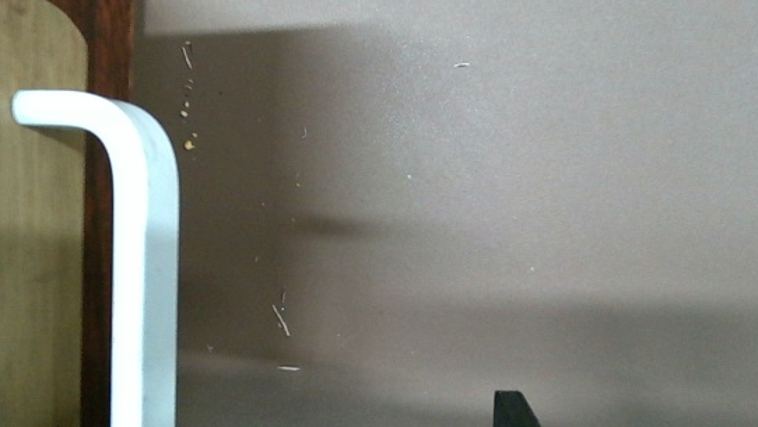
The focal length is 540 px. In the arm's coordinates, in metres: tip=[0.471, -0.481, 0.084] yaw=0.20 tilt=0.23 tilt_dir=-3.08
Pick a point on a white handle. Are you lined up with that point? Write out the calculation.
White handle: pixel (136, 143)
Spot straight below the gripper: (393, 316)
Error right in the image ≈ -0.022 m
Error up in the image ≈ 0.077 m
Image right, in the arm's axes = (cos(yaw), sin(yaw)) = (cos(0.20), sin(0.20)) = (0.980, 0.199)
Image up, in the arm's axes = (-sin(yaw), cos(yaw)) = (-0.199, 0.980)
Move = error right · image right + error up · image up = -0.022 · (0.980, 0.199) + 0.077 · (-0.199, 0.980) = (-0.037, 0.071) m
Goal = tip + move = (0.471, -0.481) + (-0.037, 0.071) = (0.434, -0.410) m
Distance to move = √((-0.037)² + 0.071²) = 0.080 m
Lined up (within 0.02 m)? 0.080 ≥ 0.02, so no
